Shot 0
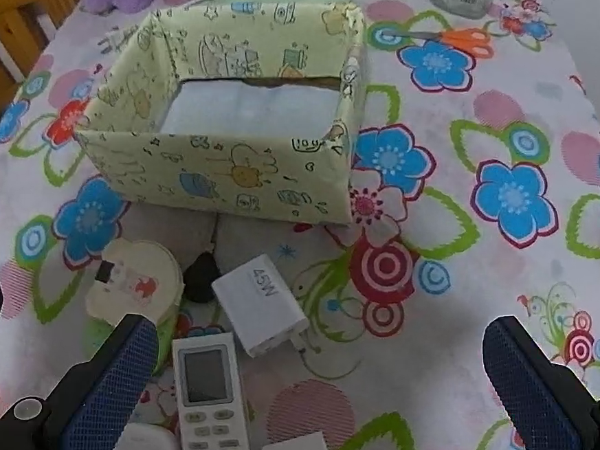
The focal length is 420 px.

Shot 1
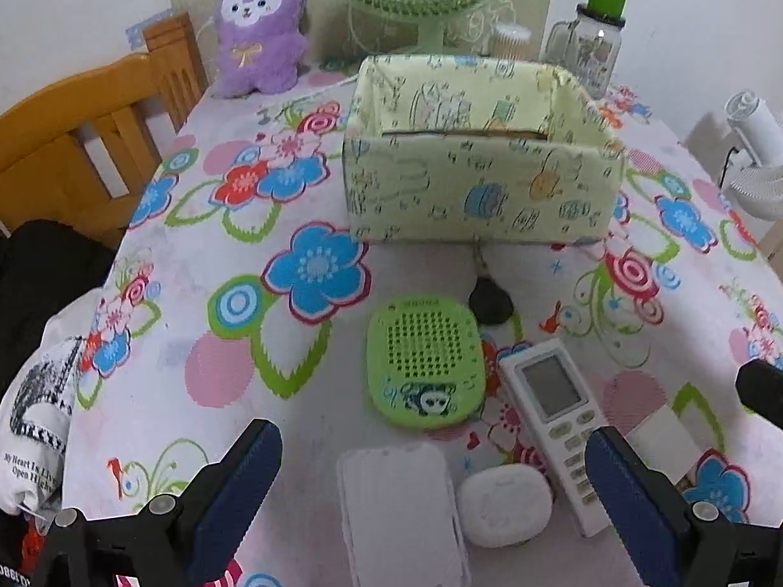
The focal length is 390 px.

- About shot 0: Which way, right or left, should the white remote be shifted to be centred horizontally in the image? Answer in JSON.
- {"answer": "right"}
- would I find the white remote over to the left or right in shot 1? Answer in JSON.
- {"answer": "right"}
